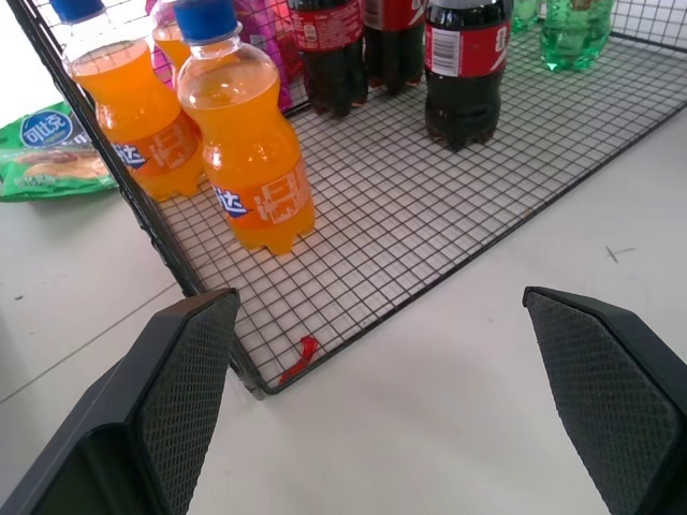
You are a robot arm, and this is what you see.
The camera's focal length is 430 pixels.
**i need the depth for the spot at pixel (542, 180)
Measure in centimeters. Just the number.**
30.5

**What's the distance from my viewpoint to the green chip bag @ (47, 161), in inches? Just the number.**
14.6

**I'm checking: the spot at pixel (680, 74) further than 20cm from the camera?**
Yes

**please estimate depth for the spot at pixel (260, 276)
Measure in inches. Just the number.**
11.3

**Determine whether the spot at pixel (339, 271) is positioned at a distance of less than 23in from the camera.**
Yes

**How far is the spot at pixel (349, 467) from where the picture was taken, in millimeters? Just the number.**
194

